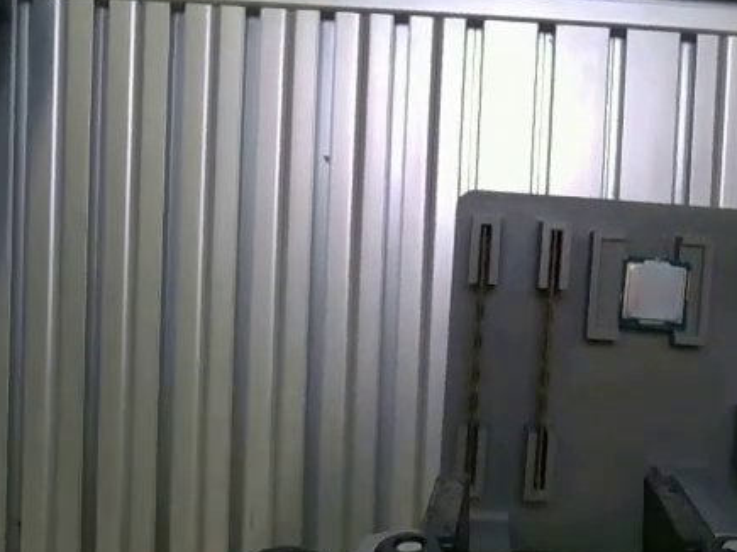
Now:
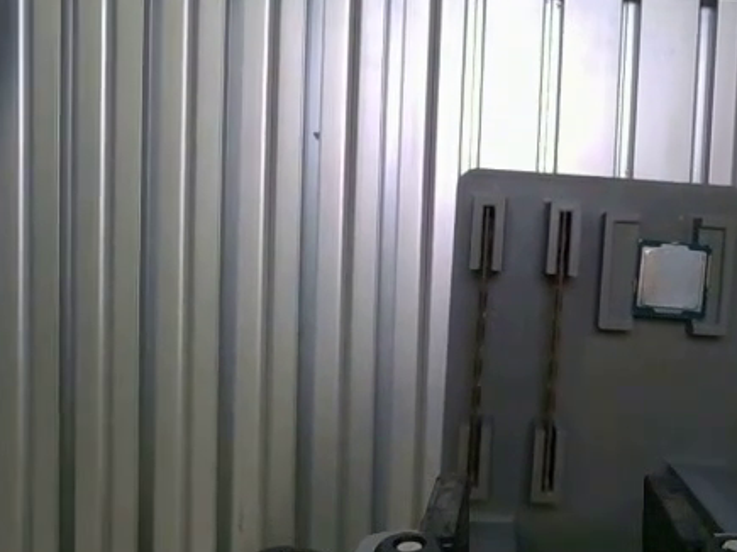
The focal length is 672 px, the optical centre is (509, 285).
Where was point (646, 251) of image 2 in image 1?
[631, 267]
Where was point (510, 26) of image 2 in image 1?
[506, 59]
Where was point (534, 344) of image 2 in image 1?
[527, 353]
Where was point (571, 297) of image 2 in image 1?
[562, 309]
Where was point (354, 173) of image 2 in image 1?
[362, 194]
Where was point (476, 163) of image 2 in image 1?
[475, 185]
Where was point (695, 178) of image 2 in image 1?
[677, 199]
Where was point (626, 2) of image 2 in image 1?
[612, 38]
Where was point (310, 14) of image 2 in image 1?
[322, 47]
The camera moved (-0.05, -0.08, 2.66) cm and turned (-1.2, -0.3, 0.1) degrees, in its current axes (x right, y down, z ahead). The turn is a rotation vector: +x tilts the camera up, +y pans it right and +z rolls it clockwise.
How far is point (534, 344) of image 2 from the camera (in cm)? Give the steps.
In image 1: (527, 353)
Lens distortion: small
Without the rotation = (527, 353) rotated by (1.2, 0.3, -0.1) degrees = (531, 339)
Disparity in y = 339 - 344 = -5 px, too small to triangulate
Depth ~ 33.4 cm
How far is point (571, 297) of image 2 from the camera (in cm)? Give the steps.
In image 1: (562, 309)
Lens distortion: small
Without the rotation = (562, 309) rotated by (1.2, 0.3, -0.1) degrees = (566, 295)
Disparity in x = 566 - 571 = -5 px, too small to triangulate
Depth ~ 33.3 cm
